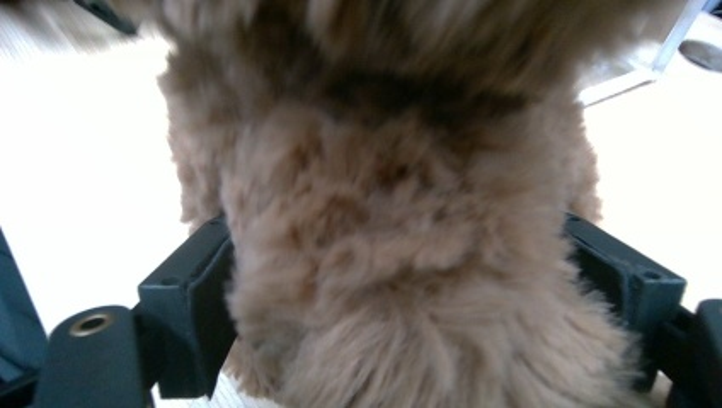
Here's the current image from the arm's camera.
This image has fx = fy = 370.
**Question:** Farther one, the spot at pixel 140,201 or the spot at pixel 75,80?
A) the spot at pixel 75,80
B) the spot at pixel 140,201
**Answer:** A

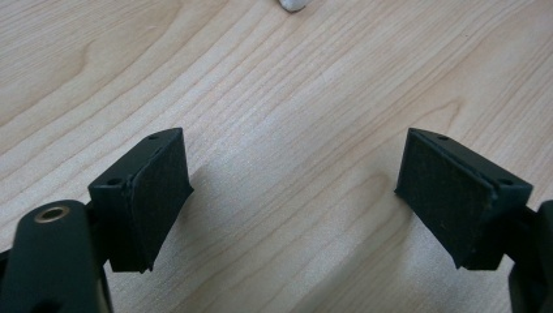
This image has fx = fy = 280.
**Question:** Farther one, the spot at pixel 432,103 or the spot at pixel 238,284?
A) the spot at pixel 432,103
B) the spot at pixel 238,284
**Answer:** A

